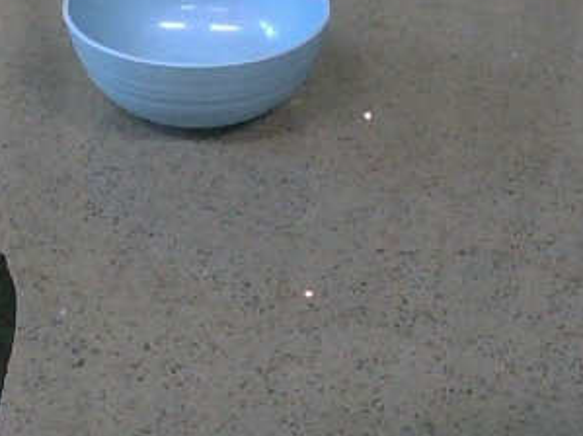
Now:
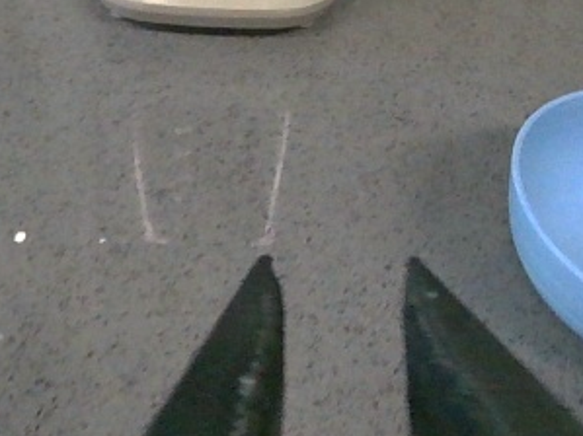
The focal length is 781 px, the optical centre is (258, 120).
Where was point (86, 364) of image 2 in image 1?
[141, 163]
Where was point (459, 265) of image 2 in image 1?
[426, 110]
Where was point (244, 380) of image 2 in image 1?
on the gripper
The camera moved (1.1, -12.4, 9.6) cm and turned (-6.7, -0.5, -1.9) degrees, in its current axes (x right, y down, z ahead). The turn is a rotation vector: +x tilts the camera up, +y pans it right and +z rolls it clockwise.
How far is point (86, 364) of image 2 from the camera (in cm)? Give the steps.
Match in image 1: (141, 163)
Lens distortion: small
Without the rotation = (141, 163) rotated by (6.7, 0.5, 1.9) degrees = (148, 68)
Shift in y = 68 − 364 = -296 px
Pixels from centre = 68 − 120 = -52 px
Depth = (focal length × move down − pixels from centre × move ahead) / shift = (781 × (-12.4) − (-52) × 9.6) / (-296) = (-9684.4 − (-499.2)) / (-296) = -9185.2 / (-296) = 31.0 cm
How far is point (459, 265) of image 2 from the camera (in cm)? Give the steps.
Match in image 1: (426, 110)
Lens distortion: small
Without the rotation = (426, 110) rotated by (6.7, 0.5, 1.9) degrees = (436, 24)
Shift in y = 24 − 265 = -241 px
Pixels from centre = 24 − 120 = -96 px
Depth = (focal length × move down − pixels from centre × move ahead) / shift = (781 × (-12.4) − (-96) × 9.6) / (-241) = (-9684.4 − (-921.6)) / (-241) = -8762.8 / (-241) = 36.4 cm
